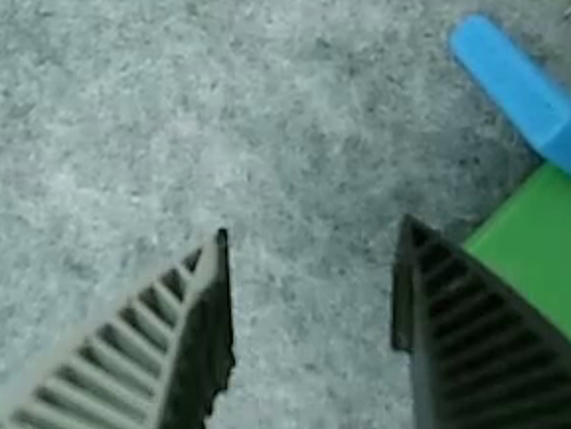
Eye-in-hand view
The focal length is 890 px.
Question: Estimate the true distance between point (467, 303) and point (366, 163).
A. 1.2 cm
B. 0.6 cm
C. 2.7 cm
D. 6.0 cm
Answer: D

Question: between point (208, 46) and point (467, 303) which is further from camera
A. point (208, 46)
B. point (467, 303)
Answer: A

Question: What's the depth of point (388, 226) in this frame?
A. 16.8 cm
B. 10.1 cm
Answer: A

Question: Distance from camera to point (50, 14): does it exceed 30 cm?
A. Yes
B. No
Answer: B

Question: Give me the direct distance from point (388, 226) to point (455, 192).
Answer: 1.4 cm

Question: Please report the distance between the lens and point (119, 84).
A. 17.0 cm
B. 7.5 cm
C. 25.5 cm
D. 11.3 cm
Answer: A

